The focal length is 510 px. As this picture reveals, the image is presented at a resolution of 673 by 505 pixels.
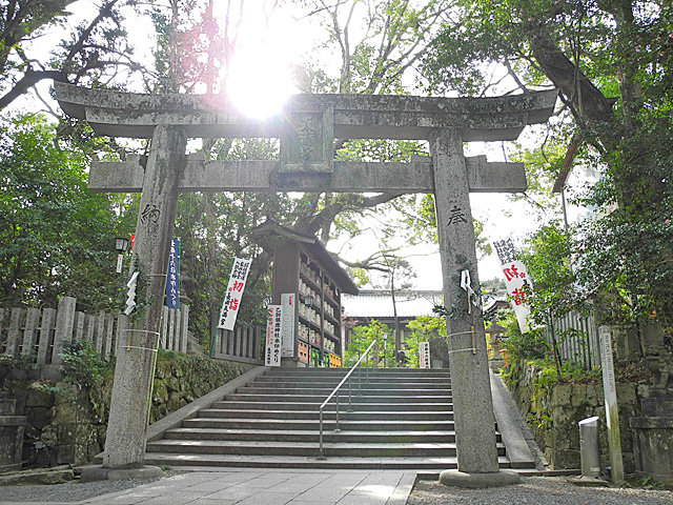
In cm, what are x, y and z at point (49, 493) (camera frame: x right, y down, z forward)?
(-265, 223, 472)

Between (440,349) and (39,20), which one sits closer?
(39,20)

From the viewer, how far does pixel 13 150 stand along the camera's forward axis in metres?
8.88

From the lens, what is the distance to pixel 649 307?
6398 millimetres

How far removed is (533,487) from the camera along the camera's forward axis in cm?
528

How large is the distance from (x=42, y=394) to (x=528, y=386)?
715cm

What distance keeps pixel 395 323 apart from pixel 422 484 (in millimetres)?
18370

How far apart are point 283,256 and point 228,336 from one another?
302cm

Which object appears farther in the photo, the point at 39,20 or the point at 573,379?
the point at 39,20

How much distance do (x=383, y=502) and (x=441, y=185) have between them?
3651mm

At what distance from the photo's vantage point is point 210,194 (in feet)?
42.3

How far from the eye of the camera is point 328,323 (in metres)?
18.6

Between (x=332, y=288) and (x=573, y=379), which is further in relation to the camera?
(x=332, y=288)

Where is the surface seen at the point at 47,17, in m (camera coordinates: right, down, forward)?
(-5.20, -4.23, 9.20)

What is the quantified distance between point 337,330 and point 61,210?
40.5 ft

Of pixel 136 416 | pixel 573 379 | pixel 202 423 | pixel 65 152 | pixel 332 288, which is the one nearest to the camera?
pixel 136 416

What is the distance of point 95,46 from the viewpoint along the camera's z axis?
415 inches

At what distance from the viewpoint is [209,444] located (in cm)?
741

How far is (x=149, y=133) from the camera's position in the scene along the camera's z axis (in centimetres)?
672

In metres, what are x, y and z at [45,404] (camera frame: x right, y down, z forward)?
(-3.71, 1.94, 6.52)

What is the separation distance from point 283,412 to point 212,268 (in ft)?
15.0

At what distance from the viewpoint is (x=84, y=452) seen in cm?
668

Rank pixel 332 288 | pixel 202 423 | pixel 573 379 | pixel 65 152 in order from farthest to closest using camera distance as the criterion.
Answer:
1. pixel 332 288
2. pixel 65 152
3. pixel 202 423
4. pixel 573 379
